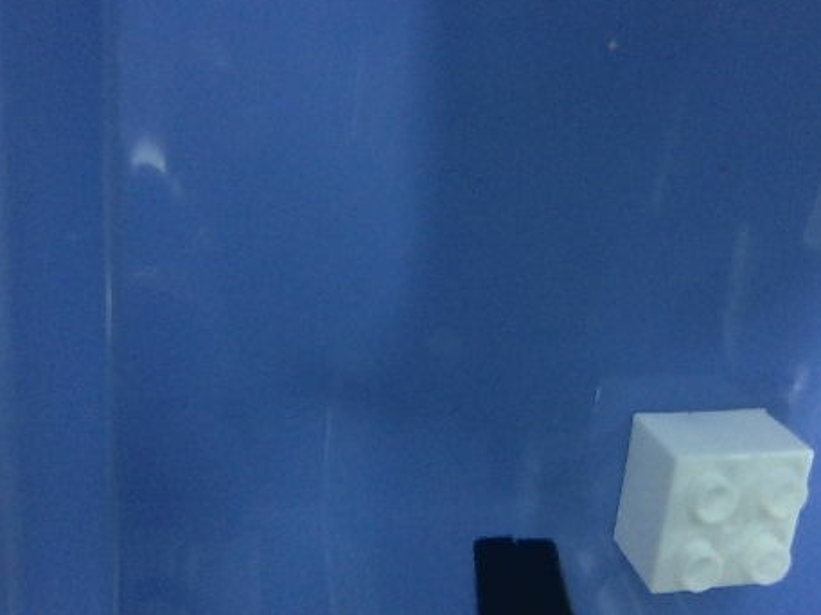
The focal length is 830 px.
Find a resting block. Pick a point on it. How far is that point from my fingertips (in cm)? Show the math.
Where the fingertips would meet: at (513, 592), depth: about 16.0 cm
Resting block: at (714, 495), depth: about 16.8 cm
Ahead = object depth - fingertip depth = 16.8 - 16.0 = 0.8 cm
Right of the fingertips: about 4.1 cm
Down from the fingertips: about -1.7 cm
Distance = sqrt(ahead^2 + right^2 + down^2) = sqrt(0.8^2 + 4.1^2 + (-1.7)^2) = 4.5 cm
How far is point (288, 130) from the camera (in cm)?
14.6
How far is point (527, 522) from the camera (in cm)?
18.5
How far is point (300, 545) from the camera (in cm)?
17.3
